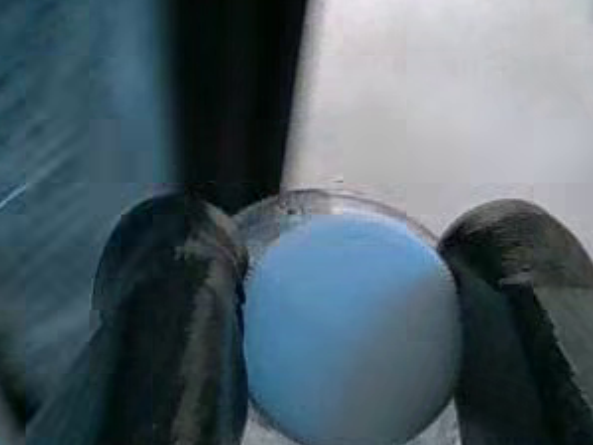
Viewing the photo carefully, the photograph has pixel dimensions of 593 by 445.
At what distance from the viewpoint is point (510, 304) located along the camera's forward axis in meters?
0.08

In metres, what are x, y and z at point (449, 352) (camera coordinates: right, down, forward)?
(0.017, 0.015, 0.090)

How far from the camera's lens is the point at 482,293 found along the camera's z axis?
8.5 cm

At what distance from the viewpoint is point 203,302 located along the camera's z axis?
78mm

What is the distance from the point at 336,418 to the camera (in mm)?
87

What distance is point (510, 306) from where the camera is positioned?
77 millimetres

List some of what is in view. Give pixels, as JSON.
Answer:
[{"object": "water bottle", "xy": [350, 338]}]

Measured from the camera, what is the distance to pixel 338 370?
88 mm

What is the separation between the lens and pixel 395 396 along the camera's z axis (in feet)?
0.29

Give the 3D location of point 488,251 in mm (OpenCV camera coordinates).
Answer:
(21, 3, 88)

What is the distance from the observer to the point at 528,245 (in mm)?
87
